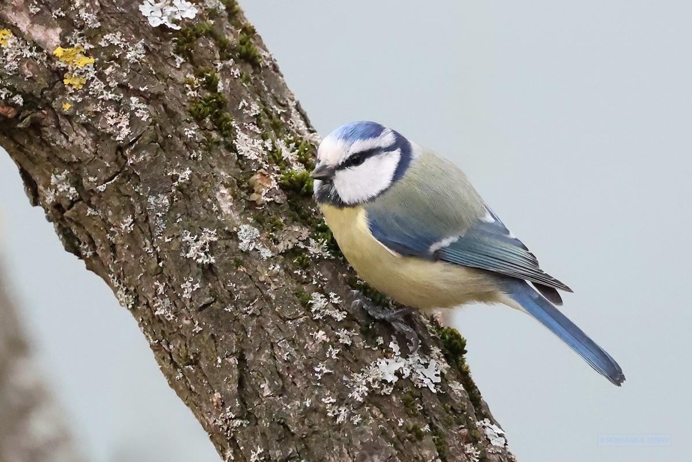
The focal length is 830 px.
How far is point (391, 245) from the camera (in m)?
0.233
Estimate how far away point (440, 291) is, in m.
0.234
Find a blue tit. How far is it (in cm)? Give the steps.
Pixel: (431, 232)
Edge pixels: (318, 152), (622, 374)
Size in pixels = √((622 - 318)² + (374 - 152)²) = 376 px
Physical size ≈ 10.8 cm
Distance = focal length × physical size / size in pixels = 830 × 10.8 / 376 = 23.8 cm
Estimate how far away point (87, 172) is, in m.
0.208
